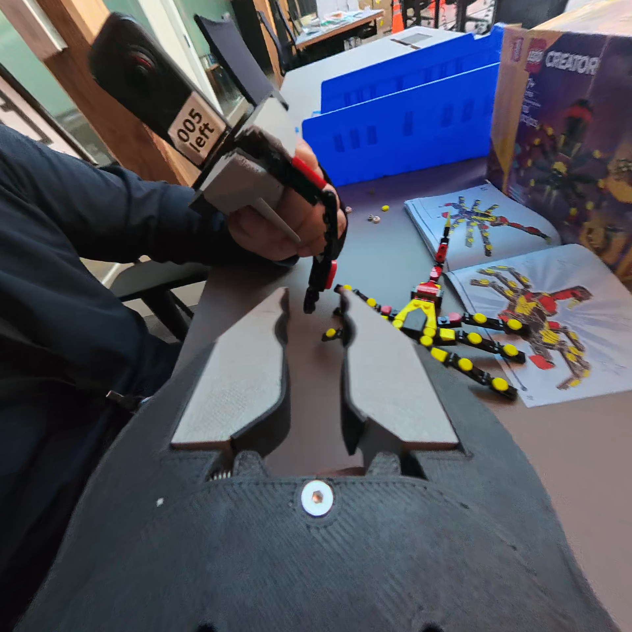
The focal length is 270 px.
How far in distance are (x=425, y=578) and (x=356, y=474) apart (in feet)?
0.470

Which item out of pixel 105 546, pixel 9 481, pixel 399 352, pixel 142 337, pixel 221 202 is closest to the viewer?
pixel 105 546

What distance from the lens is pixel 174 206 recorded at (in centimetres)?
34.7

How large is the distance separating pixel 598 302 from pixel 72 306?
46.2 cm

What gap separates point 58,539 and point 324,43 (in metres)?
3.409

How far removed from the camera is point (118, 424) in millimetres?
287

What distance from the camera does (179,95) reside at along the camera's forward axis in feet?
0.611

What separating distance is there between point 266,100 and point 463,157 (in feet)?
1.158

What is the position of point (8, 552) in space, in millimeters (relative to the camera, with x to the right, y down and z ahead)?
(-249, 191, 214)

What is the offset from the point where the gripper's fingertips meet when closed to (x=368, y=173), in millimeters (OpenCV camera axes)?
(81, -203, 253)

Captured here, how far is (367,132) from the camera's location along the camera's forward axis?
356 mm

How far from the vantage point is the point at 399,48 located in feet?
3.760

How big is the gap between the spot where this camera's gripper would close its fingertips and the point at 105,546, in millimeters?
125

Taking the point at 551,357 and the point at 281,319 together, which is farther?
the point at 551,357

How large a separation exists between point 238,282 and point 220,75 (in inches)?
252.74

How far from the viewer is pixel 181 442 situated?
0.063 meters

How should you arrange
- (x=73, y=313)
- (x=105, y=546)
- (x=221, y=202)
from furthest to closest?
(x=73, y=313) → (x=221, y=202) → (x=105, y=546)

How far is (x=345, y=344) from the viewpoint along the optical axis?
12.1 centimetres

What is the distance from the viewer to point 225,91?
4.816 metres

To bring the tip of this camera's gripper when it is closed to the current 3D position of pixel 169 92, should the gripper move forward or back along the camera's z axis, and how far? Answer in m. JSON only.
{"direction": "forward", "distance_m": 0.030}

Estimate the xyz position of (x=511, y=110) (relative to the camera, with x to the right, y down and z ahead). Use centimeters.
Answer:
(18.6, -19.5, 25.2)

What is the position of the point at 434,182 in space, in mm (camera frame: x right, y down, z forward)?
(162, -182, 362)

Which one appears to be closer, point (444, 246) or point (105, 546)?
point (105, 546)

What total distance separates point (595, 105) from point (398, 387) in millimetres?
246

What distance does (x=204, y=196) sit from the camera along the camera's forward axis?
0.142 m

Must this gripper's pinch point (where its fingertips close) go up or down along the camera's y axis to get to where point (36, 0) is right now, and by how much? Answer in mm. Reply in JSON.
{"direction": "up", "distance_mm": 743}

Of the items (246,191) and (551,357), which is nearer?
(246,191)
